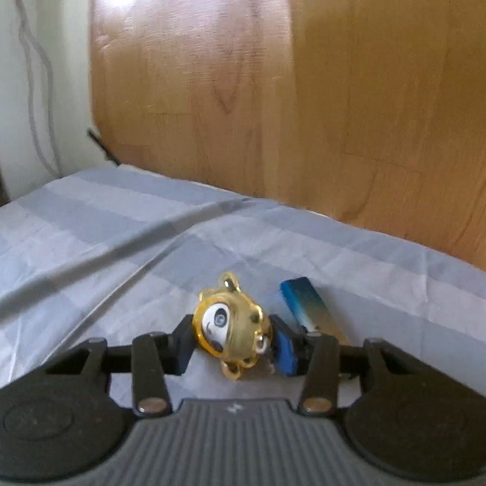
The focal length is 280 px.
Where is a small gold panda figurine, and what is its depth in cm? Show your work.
Pixel: (232, 328)
Edges: (203, 348), (257, 304)
Size in pixels = √((257 - 203)² + (348 - 304)²) = 70 px
Physical size ≈ 3.0 cm
Depth = focal length · physical size / size in pixels = 280 · 3.0 / 70 = 12.0 cm
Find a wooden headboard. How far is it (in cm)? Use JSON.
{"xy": [382, 115], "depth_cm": 19.7}
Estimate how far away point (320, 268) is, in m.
0.208
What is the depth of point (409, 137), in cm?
19.6
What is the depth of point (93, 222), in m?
0.273
